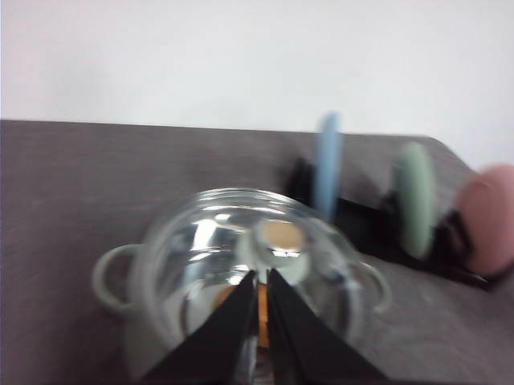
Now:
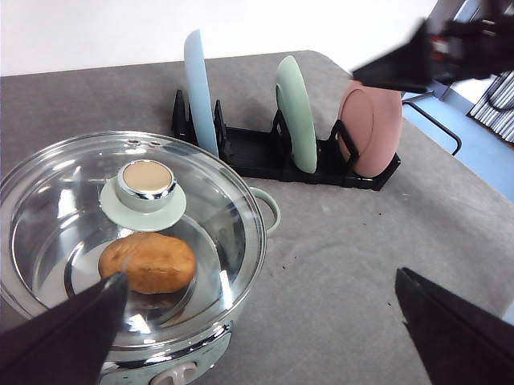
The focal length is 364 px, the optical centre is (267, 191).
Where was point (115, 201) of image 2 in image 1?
[246, 250]
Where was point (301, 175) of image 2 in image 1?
[405, 258]
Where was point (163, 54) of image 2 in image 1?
[289, 124]
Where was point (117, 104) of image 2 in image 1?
[245, 162]
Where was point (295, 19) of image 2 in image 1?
[416, 106]
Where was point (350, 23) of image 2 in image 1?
[472, 115]
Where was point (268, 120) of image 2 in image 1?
[377, 197]
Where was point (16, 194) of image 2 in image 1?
[171, 228]
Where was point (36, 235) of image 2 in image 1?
[174, 264]
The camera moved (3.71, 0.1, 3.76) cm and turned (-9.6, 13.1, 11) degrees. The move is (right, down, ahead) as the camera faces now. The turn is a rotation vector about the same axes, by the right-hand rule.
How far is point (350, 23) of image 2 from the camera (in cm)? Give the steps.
Match in image 1: (472, 115)
Lens distortion: small
Without the rotation = (472, 115) rotated by (9.6, -13.1, -11) degrees = (359, 29)
Shift in x = 359 − 350 = 9 px, too small to triangulate
Depth ≈ 117.7 cm
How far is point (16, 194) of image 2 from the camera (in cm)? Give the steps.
Match in image 1: (171, 228)
Lens distortion: small
Without the rotation = (171, 228) rotated by (9.6, -13.1, -11) degrees = (80, 195)
Shift in x = 80 − 16 = 64 px
Pixels from centre = 80 − 267 = -187 px
Depth = (focal length × move right − pixels from centre × move ahead) ÷ shift = (364 × 3.71 − (-187) × 3.76) ÷ 64 = (1350.44 − (-703.12)) ÷ 64 = 2053.56 ÷ 64 = 32.1 cm
